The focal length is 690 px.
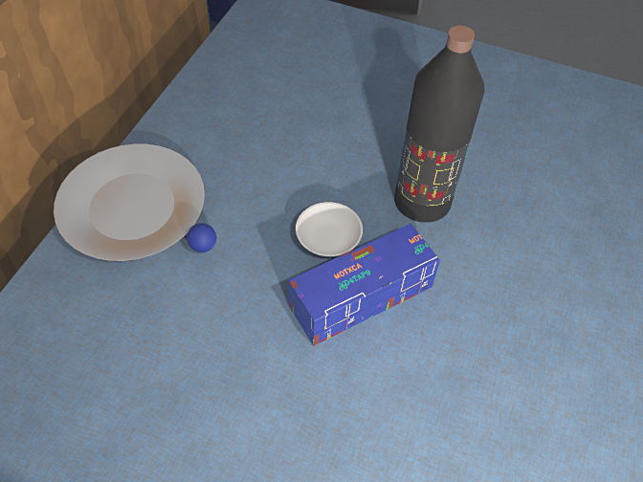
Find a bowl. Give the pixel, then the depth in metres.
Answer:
(329, 230), 1.027 metres

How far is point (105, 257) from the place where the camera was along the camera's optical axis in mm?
968

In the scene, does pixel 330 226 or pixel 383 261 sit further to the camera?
pixel 330 226

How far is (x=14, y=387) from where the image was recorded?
0.88m

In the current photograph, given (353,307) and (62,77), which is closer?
(353,307)

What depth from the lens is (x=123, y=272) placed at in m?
0.98

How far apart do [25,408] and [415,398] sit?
49.3 centimetres

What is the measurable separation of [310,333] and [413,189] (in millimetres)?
259

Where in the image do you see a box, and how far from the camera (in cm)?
(362, 283), 89.8 cm

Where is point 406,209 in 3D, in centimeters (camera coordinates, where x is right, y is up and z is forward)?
(12.6, 4.6, 103.8)

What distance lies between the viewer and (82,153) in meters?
1.25

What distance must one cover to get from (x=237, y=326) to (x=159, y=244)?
173 mm

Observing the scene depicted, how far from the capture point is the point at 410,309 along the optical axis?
95.8cm

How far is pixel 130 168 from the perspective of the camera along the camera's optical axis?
3.550ft

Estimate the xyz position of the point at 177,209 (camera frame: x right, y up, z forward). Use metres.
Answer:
(-0.217, 0.047, 1.038)

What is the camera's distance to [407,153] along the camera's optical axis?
3.150ft

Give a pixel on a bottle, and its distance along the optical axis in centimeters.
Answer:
[439, 129], 88.5 centimeters

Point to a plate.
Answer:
(128, 202)

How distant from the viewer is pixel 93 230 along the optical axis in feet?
3.33

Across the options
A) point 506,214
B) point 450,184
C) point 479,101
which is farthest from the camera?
point 506,214

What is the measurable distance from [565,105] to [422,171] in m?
0.39
